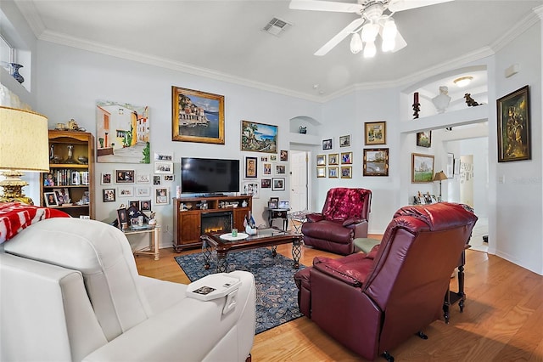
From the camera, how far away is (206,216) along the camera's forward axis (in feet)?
14.5

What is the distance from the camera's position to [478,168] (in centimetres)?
793

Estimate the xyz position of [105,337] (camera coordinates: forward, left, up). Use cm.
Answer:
(79, 53, -50)

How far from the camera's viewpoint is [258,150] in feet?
18.0

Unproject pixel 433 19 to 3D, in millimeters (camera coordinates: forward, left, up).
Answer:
(3246, -2124, 2113)

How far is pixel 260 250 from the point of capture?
412cm

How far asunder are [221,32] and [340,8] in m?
1.88

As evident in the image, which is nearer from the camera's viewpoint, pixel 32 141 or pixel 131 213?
pixel 32 141

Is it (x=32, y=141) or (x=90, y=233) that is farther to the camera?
(x=32, y=141)

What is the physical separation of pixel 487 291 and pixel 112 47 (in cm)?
598

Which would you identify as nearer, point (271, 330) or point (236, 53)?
point (271, 330)

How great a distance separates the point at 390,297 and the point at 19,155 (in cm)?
244

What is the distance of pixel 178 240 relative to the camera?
13.4 ft

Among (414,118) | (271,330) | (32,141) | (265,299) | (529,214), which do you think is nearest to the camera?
(32,141)

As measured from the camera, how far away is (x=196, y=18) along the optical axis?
3256mm

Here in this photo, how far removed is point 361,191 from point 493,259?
2.10m

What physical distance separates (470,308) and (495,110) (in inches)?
131

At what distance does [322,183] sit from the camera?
6.52 meters

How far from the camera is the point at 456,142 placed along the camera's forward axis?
7602mm

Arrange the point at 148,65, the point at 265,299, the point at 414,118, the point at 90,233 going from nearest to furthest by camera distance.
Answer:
the point at 90,233
the point at 265,299
the point at 148,65
the point at 414,118

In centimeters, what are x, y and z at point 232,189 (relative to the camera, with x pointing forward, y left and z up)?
(487, 77, -16)

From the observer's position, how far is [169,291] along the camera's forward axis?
5.13 ft

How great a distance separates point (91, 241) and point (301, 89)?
5687mm
